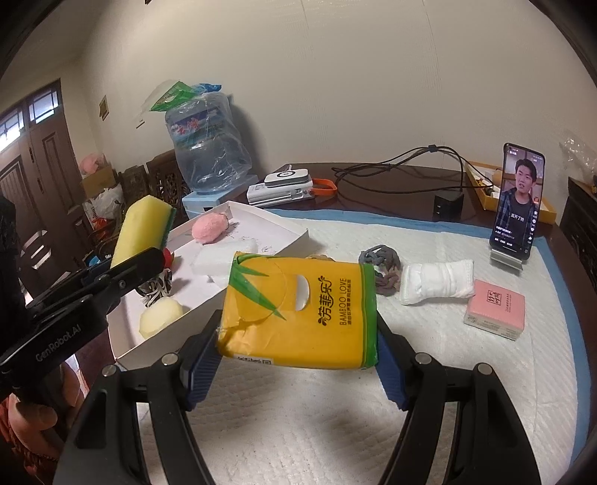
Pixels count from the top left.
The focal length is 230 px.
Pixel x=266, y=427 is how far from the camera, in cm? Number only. 14.9
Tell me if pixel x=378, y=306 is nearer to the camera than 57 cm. Yes.
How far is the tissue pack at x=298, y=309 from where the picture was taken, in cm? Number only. 9.7
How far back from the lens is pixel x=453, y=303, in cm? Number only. 21.1
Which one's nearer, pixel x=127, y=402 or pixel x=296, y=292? pixel x=127, y=402
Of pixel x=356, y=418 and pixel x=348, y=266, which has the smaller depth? pixel x=348, y=266
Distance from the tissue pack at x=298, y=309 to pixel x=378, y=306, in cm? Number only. 16.9
